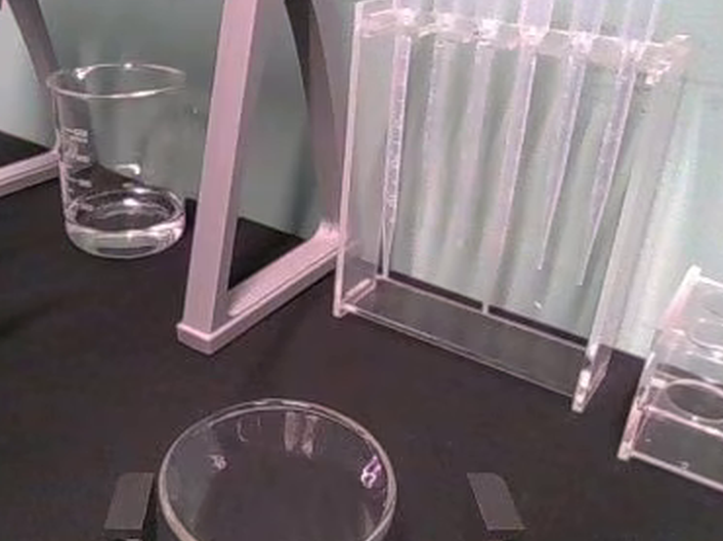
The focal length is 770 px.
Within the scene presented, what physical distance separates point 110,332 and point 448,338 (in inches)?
7.72

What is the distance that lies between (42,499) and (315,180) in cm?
29.9

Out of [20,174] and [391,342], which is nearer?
[391,342]

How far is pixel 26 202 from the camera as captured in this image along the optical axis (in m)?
0.584

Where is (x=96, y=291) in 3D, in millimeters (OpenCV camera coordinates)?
(-169, 14, 476)

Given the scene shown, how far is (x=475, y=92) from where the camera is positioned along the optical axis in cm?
44.3

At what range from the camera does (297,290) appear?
0.490 meters

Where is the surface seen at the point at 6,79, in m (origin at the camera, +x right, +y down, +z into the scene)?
(-0.334, -0.181, 0.689)

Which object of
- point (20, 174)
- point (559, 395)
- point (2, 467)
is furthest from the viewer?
point (20, 174)

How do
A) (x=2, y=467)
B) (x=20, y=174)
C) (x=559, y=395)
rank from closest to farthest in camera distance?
(x=2, y=467) < (x=559, y=395) < (x=20, y=174)

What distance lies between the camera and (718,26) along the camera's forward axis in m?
0.381

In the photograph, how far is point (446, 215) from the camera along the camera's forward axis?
0.495 metres

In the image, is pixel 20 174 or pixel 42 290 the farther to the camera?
pixel 20 174

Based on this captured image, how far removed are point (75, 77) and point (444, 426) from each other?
34.5 centimetres

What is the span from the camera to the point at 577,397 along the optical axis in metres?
0.410

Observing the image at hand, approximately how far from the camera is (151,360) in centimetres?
41.9

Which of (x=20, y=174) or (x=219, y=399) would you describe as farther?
(x=20, y=174)

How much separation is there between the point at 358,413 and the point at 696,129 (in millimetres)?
222

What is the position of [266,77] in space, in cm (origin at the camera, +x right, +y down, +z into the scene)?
(-6.6, -13.4, 52.6)

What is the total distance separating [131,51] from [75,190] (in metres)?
0.164

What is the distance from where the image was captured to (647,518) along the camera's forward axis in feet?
1.155

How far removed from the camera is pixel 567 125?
1.400ft

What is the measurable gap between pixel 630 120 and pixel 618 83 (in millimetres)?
22
